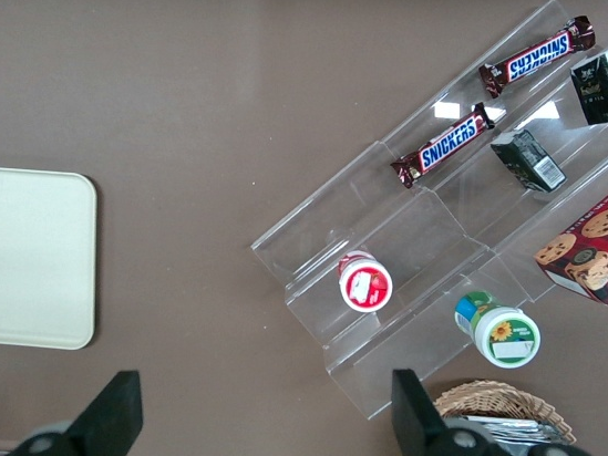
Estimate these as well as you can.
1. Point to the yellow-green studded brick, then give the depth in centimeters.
The camera can't see the yellow-green studded brick from here.
2. Give the pixel coordinates of the cream-beige tray.
(x=13, y=255)
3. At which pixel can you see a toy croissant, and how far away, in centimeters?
The camera can't see the toy croissant from here.
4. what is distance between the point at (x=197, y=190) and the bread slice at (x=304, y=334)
I can't spot any bread slice.
